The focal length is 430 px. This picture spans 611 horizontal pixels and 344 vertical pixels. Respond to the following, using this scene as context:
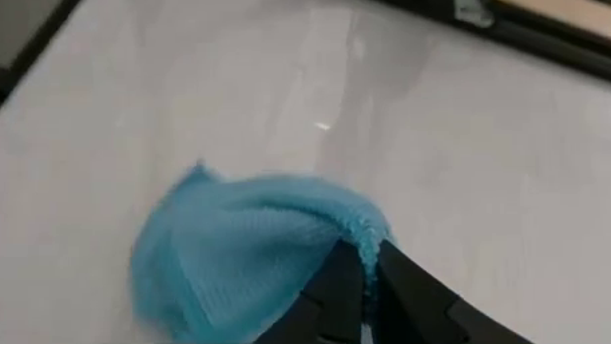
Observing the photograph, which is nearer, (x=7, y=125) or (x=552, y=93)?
(x=7, y=125)

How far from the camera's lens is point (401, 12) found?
53.2 centimetres

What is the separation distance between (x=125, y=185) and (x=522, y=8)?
54.0 cm

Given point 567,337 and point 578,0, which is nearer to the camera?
point 567,337

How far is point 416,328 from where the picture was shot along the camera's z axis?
0.063 m

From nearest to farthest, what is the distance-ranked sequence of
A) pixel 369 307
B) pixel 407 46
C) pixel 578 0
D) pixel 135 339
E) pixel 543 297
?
pixel 369 307, pixel 135 339, pixel 543 297, pixel 407 46, pixel 578 0

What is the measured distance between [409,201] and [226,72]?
0.215m

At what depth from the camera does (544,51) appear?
54.7 centimetres

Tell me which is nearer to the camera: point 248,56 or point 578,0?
point 248,56

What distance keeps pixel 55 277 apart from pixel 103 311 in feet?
0.135

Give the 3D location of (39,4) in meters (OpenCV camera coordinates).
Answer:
(-0.862, -0.542, 1.443)

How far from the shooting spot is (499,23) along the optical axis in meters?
0.542

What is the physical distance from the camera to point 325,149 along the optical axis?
16.10 inches

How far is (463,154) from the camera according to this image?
17.45 inches

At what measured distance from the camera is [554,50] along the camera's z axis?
548 millimetres

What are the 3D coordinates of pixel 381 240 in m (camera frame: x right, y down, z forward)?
(0.018, 0.016, 0.101)

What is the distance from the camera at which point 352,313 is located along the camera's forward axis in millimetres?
65

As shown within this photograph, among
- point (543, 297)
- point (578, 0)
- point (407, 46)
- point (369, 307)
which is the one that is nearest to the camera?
point (369, 307)

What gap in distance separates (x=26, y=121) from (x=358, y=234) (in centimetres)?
35.0

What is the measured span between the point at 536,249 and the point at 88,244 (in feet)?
1.287

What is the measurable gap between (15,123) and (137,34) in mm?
135

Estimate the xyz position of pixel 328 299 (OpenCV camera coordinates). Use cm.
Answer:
(0.4, 2.1, 7.0)

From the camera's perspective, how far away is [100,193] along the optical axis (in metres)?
0.340
